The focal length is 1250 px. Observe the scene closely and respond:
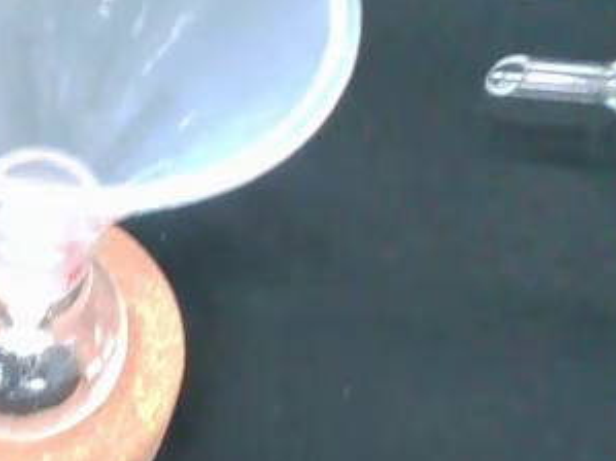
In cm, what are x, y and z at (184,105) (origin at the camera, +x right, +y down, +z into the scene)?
(-2.3, -2.3, 23.1)

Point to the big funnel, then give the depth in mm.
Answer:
(52,9), 235 mm

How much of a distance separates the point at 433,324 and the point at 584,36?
11.8 cm

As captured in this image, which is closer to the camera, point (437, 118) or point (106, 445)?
point (106, 445)

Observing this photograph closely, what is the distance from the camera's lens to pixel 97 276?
0.305m

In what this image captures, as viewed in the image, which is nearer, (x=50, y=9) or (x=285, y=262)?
(x=50, y=9)

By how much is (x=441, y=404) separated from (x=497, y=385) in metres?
0.017

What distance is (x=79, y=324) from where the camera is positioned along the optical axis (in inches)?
11.51

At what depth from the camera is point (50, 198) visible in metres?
0.175

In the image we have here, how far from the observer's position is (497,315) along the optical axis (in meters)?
0.355

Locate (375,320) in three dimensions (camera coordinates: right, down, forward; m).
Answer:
(0.019, 0.025, 0.346)

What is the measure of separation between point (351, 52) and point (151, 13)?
50mm

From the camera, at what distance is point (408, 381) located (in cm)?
33.9

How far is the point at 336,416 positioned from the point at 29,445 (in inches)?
3.26

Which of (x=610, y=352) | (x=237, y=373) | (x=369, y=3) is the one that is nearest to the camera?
(x=237, y=373)

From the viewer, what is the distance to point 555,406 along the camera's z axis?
34.5 centimetres

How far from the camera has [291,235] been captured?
35.3 centimetres

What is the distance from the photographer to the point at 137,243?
12.52 inches

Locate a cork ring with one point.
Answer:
[15, 431]
